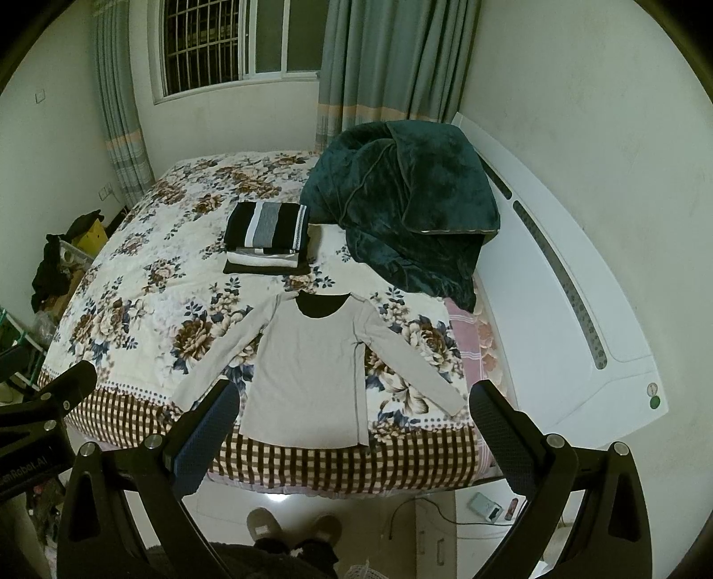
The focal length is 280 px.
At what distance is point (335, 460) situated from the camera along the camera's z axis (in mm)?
391

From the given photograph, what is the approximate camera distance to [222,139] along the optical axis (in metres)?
1.674

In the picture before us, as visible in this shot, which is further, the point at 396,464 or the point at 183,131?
the point at 183,131

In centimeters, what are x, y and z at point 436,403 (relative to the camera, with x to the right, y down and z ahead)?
(14.9, 19.7, 47.3)

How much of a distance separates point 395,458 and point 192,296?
22.93 inches

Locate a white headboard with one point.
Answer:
(557, 285)

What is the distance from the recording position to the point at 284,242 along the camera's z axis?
2.077 feet

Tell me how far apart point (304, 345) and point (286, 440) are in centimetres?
19.4

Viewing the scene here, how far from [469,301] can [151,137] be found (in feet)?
7.984

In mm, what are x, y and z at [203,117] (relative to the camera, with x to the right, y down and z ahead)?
(-1158, -1363, 1510)

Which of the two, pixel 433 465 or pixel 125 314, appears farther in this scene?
pixel 125 314

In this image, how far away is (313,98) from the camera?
60.99 inches

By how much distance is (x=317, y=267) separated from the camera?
70.8 cm

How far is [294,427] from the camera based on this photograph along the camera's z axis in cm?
42.1

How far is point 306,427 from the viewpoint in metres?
0.424

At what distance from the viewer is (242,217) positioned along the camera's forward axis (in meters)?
0.658

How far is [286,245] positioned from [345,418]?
1.341 feet
